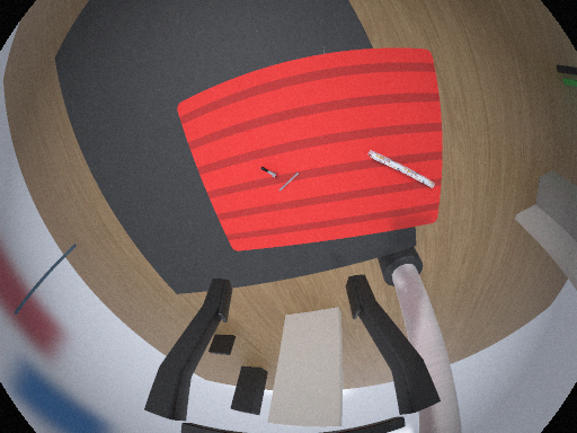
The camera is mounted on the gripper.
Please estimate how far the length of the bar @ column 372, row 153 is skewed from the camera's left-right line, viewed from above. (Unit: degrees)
17°.

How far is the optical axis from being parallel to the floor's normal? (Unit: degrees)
32°.

